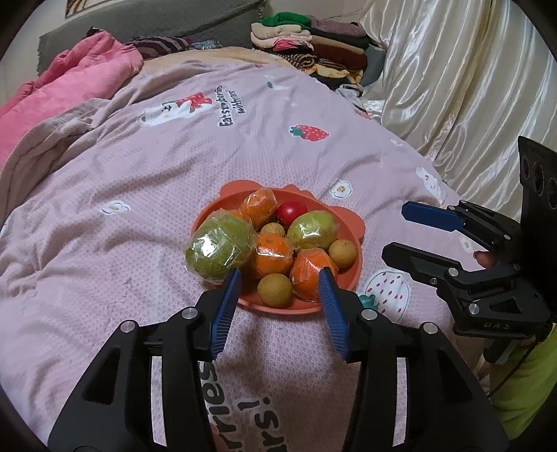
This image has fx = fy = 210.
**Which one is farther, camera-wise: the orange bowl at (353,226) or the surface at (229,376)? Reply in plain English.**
The orange bowl at (353,226) is the more distant one.

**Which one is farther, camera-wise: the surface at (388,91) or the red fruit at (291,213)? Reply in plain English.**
The surface at (388,91) is the more distant one.

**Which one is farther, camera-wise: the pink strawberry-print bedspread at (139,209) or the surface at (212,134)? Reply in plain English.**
The surface at (212,134) is the more distant one.

